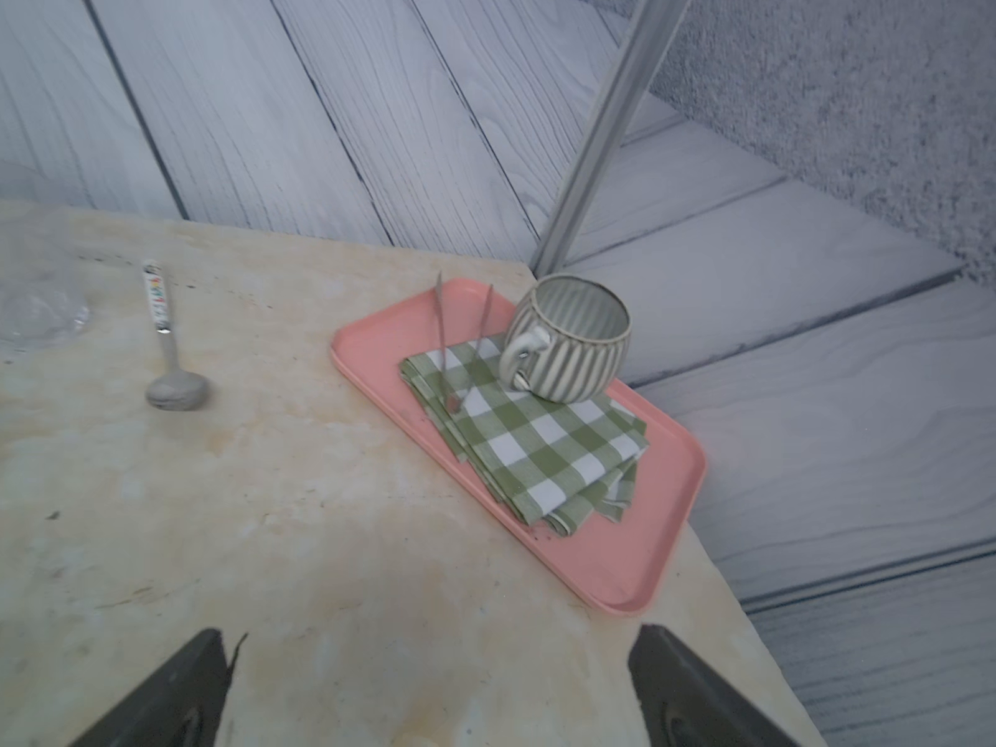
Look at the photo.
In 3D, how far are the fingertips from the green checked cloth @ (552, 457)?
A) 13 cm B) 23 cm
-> B
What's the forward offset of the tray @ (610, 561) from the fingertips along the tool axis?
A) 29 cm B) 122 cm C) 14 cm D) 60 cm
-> C
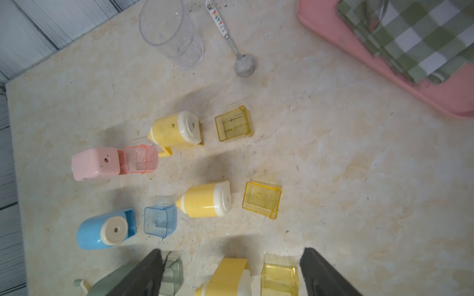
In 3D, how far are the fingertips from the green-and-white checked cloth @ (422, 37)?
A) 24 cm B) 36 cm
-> B
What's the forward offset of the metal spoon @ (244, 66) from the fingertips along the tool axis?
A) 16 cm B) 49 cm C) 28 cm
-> C
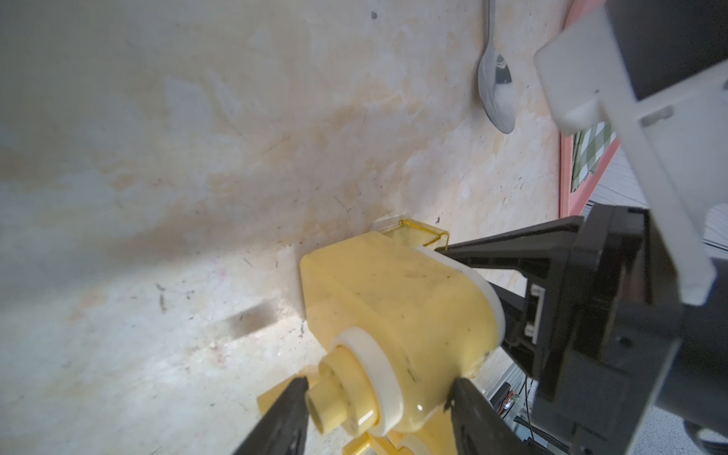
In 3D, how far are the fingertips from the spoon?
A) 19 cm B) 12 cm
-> A
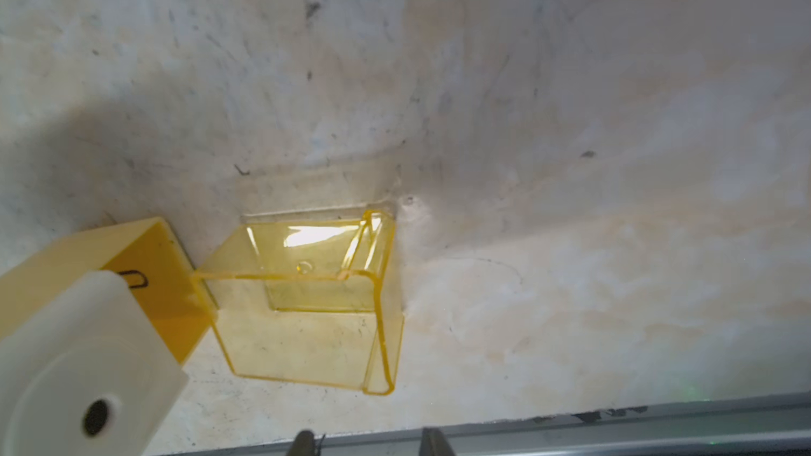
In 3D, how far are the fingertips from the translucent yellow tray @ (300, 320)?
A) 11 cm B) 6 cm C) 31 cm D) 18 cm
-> B
